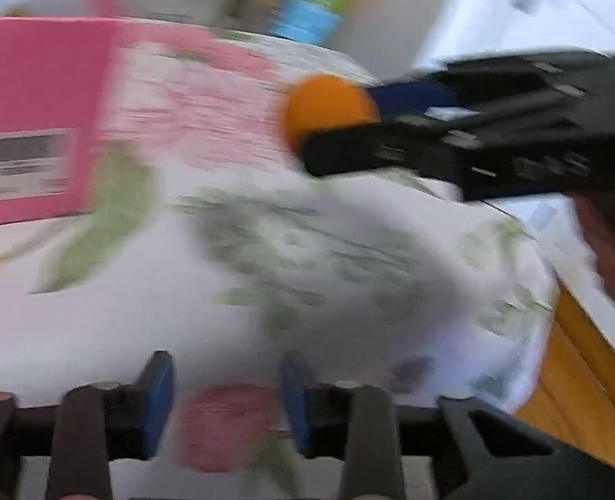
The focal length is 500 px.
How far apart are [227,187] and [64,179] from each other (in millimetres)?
115

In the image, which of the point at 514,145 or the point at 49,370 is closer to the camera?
the point at 514,145

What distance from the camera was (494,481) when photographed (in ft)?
0.220

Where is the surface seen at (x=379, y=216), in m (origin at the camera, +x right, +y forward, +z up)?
(0.054, 0.367, 0.024)

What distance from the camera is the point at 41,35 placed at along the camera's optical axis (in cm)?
16.0

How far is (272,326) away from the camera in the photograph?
245 mm

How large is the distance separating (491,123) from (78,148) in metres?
0.177

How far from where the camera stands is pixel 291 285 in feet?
0.895

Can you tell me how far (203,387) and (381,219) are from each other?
20.6cm

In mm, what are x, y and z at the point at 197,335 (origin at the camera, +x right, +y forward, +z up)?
(-50, 222, -39)

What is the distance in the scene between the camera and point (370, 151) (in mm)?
162

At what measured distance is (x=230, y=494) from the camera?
17.4 cm

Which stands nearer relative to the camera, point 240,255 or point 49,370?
point 49,370

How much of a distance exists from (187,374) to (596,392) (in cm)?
170.6

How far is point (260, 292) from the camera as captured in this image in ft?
0.849

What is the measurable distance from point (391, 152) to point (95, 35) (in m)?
0.125

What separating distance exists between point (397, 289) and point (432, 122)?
17.8cm

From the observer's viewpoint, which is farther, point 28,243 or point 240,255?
point 240,255

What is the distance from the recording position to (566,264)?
1.631 meters

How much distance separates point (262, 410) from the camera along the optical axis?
8.21 inches

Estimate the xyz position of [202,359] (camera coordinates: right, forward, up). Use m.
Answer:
(-0.046, 0.214, -0.049)

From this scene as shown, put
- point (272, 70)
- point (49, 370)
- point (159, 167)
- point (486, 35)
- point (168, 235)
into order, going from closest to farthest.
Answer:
point (49, 370) < point (168, 235) < point (159, 167) < point (272, 70) < point (486, 35)

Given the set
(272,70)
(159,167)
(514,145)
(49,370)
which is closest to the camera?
(514,145)
